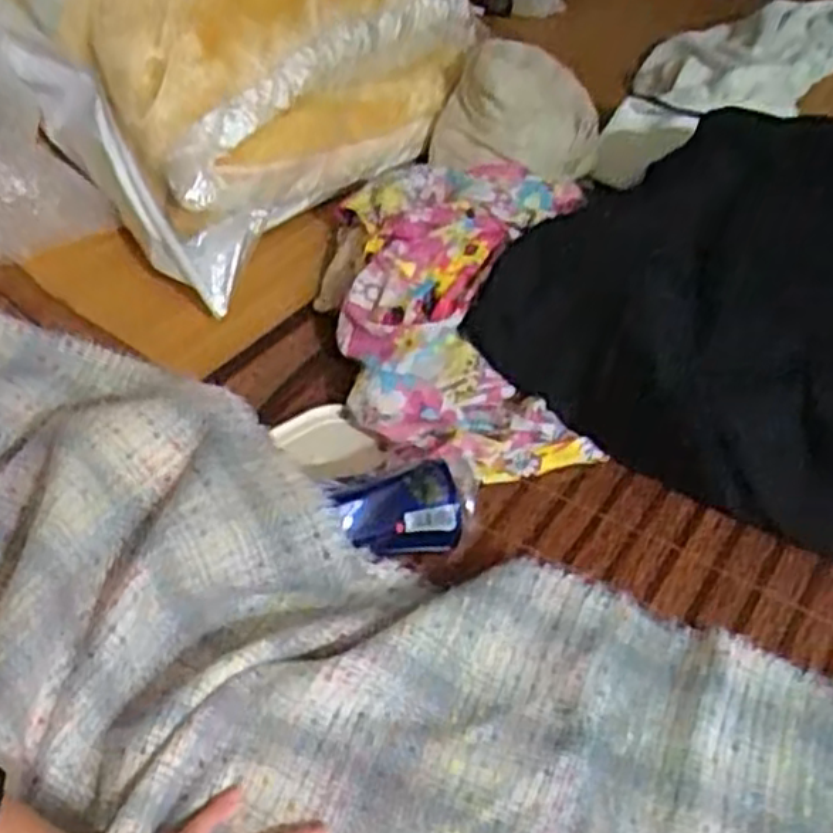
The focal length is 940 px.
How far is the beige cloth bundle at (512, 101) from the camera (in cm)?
90.5
